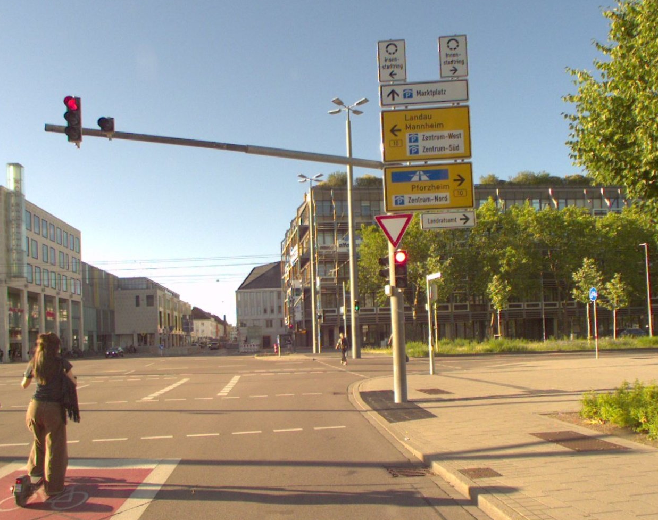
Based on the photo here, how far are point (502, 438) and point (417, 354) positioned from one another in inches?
911

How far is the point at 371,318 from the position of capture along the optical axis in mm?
66708

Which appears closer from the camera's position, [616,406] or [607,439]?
[607,439]

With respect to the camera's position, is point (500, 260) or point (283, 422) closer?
point (283, 422)

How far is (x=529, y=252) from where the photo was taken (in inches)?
2473

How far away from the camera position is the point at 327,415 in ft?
30.7

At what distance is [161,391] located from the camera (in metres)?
13.9

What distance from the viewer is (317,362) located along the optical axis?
26.5 m

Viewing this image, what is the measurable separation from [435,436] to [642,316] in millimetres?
79230

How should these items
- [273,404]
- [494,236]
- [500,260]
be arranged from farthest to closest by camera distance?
1. [494,236]
2. [500,260]
3. [273,404]

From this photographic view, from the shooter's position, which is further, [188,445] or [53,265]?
[53,265]

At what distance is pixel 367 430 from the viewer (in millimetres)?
7970

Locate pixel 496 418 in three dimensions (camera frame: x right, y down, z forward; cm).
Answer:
(270, 258, 848)

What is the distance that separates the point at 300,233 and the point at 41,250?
3655cm

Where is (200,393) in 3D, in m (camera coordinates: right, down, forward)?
(-3.47, 3.54, 13.31)

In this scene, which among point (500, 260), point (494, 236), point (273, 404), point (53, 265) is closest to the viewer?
point (273, 404)

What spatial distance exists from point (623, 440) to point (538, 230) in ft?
180

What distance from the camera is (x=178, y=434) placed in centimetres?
767

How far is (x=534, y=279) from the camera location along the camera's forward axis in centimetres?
6165

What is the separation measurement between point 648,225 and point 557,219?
194ft

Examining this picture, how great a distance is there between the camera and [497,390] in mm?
12437

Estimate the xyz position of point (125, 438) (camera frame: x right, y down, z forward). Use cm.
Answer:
(-309, 266, 728)

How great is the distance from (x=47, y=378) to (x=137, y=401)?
24.7 ft
